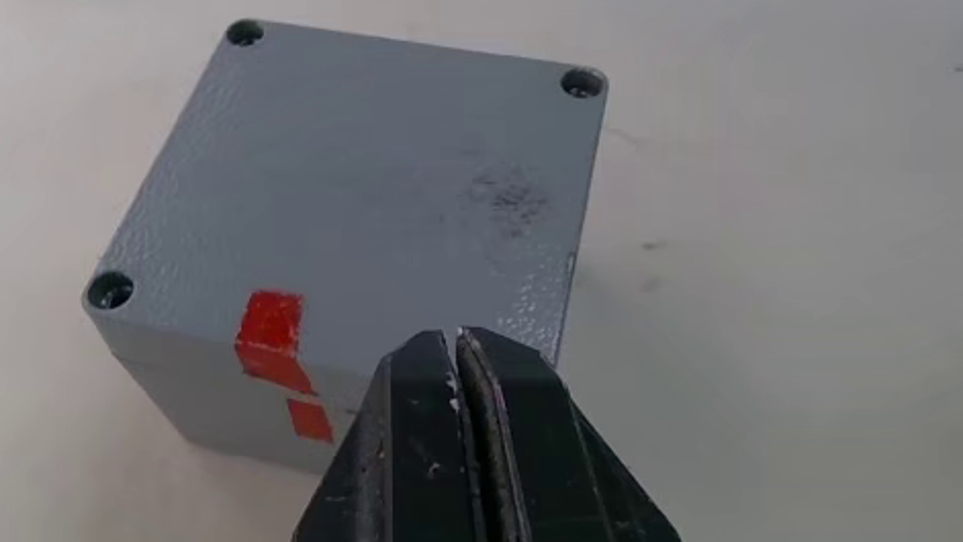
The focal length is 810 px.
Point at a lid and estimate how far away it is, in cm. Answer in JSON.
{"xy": [375, 178], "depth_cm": 14.0}
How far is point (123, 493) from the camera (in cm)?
17.1
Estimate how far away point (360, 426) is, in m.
0.076
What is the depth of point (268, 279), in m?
0.130
